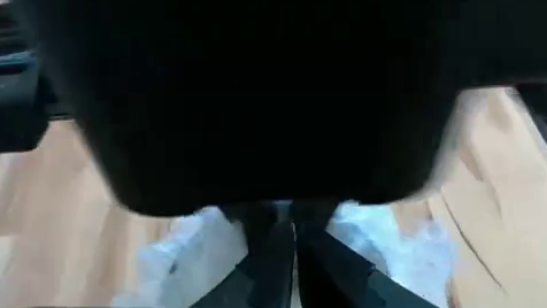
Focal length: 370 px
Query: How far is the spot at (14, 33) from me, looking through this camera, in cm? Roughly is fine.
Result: 43 cm
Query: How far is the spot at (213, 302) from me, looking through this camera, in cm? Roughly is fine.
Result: 6 cm
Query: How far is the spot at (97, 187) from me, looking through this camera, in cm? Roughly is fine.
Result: 30 cm
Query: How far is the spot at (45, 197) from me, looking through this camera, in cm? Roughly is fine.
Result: 30 cm
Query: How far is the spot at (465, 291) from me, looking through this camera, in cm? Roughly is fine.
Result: 23 cm
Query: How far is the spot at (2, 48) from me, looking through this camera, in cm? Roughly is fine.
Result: 42 cm
